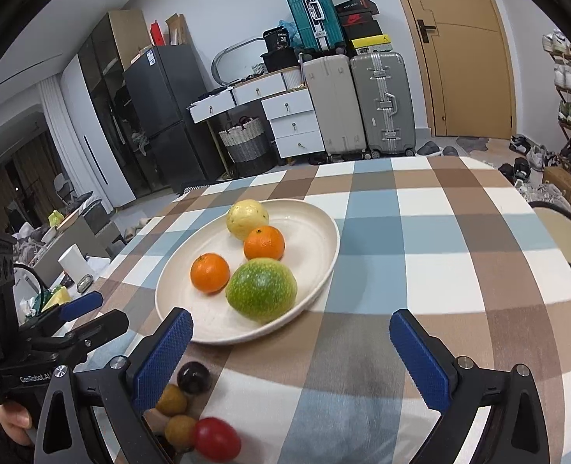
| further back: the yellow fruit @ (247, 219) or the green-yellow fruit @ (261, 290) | The yellow fruit |
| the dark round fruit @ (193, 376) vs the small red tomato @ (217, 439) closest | The small red tomato |
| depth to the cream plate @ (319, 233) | 10.3in |
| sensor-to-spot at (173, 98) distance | 66.9in |
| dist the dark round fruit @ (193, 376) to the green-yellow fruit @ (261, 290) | 3.4in |
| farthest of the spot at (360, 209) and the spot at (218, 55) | The spot at (218, 55) |
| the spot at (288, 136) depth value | 67.8in |
